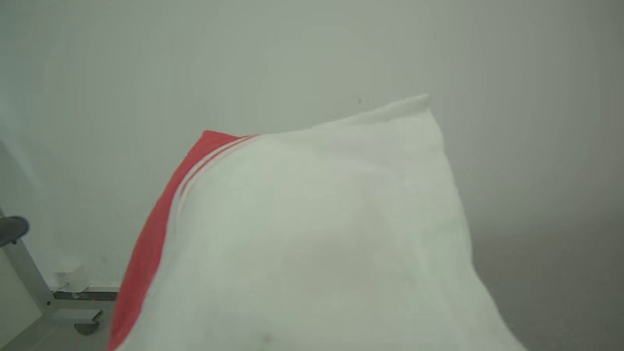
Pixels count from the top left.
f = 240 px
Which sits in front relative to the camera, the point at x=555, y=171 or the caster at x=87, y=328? the point at x=555, y=171
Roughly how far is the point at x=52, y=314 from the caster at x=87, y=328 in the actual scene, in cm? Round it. ~12 centimetres
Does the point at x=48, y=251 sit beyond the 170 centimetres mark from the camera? no
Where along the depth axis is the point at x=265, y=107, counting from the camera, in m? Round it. ~0.58 metres
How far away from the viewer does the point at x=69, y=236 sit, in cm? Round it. ~77 centimetres
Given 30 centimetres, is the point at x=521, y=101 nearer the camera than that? no
